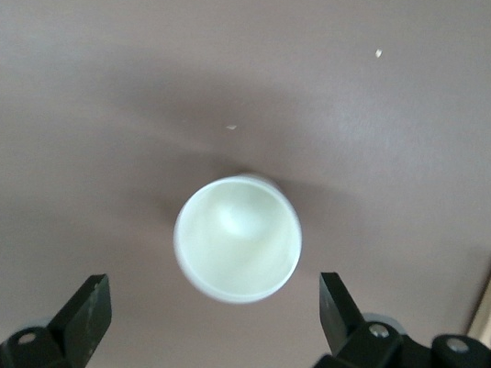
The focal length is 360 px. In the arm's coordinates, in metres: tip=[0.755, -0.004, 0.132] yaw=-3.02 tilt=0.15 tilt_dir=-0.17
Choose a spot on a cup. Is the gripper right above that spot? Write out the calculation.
Cup: pixel (237, 239)
Spot straight below the gripper: (246, 209)
Offset right in the picture ≈ -0.007 m
Offset up in the picture ≈ -0.023 m
Picture right, in the arm's axes = (cos(yaw), sin(yaw)) = (cos(-3.02), sin(-3.02)) = (-0.993, -0.121)
Picture up, in the arm's axes = (-sin(yaw), cos(yaw)) = (0.121, -0.993)
Move = offset right × picture right + offset up × picture up = -0.007 × (-0.993, -0.121) + (-0.023) × (0.121, -0.993) = (0.004, 0.024) m
New position = tip + move = (0.755, -0.004) + (0.004, 0.024) = (0.759, 0.020) m
Length of the move = √(0.004² + 0.024²) = 0.024 m
Lined up (within 0.02 m)? 0.024 ≥ 0.02, so no
